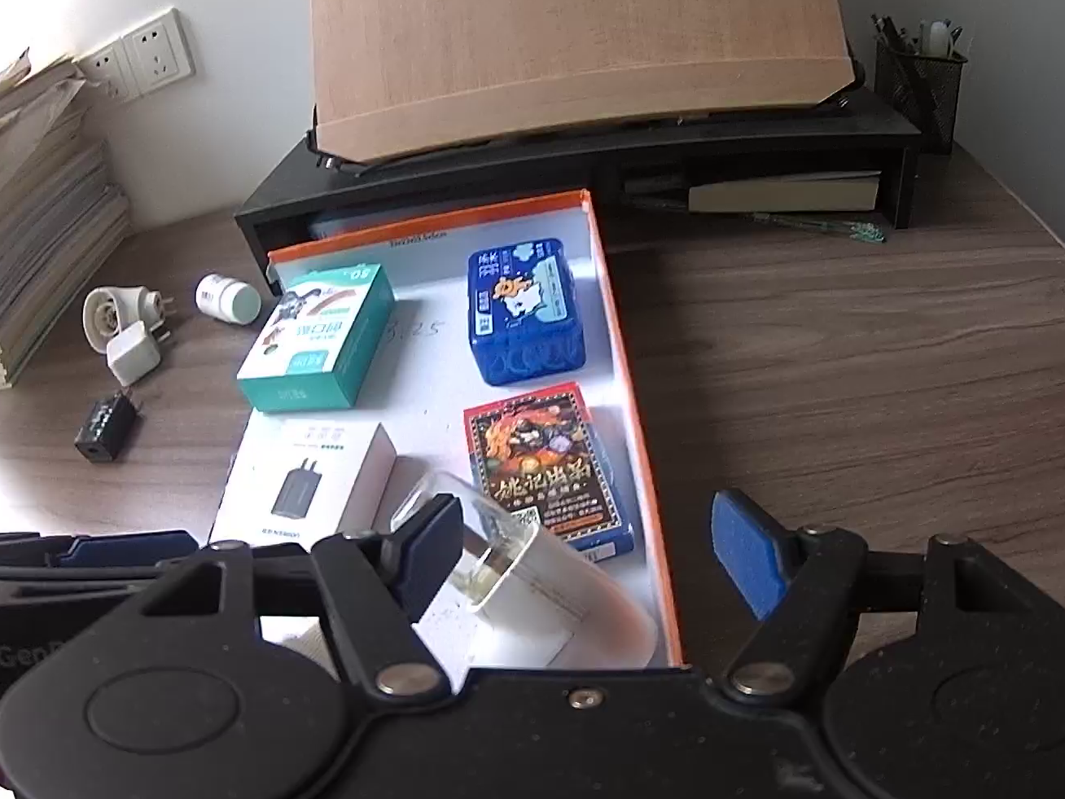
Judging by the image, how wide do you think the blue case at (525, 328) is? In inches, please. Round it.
Close to 2 inches.
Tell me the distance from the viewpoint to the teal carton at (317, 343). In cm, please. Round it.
It's about 32 centimetres away.
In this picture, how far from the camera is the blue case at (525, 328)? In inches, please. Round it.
12 inches, roughly.
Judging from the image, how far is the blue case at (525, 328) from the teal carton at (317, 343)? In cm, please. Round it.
It's about 12 centimetres.
